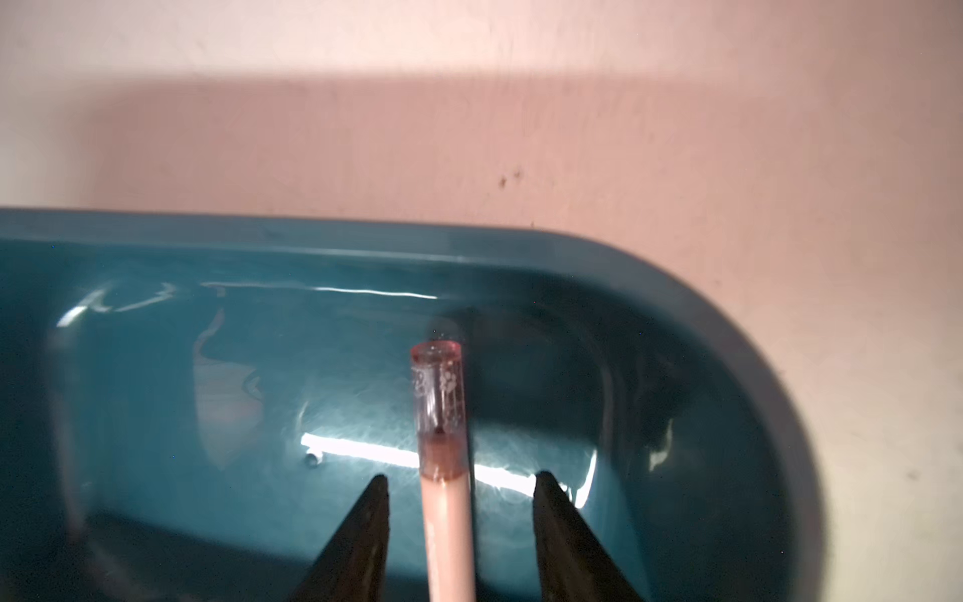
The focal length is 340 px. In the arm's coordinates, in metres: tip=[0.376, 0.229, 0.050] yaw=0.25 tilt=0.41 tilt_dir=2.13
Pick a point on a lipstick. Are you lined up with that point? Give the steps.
Lipstick: pixel (441, 412)
Spot straight below the gripper: (484, 437)
Gap right in the picture: about -0.014 m
Gap up in the picture: about 0.012 m
Picture right, in the arm's axes = (cos(yaw), sin(yaw)) = (cos(0.25), sin(0.25)) = (0.969, 0.247)
Picture up, in the arm's axes = (-sin(yaw), cos(yaw)) = (-0.247, 0.969)
Move = gap right * picture right + gap up * picture up = -0.014 * (0.969, 0.247) + 0.012 * (-0.247, 0.969) = (-0.017, 0.008) m
Goal = tip + move = (0.376, 0.229) + (-0.017, 0.008) = (0.359, 0.237) m
Length of the move = sqrt((-0.017)^2 + 0.008^2) = 0.019 m
Lined up (within 0.02 m)? 0.019 < 0.02, so yes
